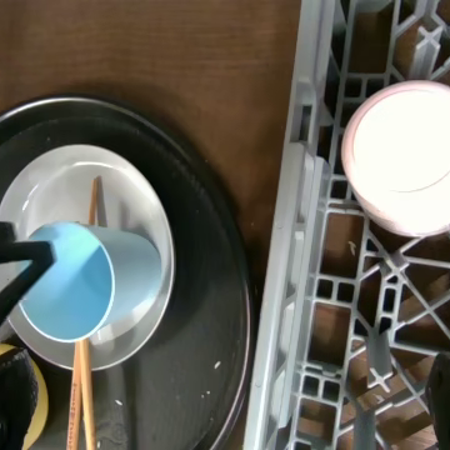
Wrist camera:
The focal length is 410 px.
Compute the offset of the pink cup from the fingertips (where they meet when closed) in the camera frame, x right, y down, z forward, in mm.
[81, -64, 76]
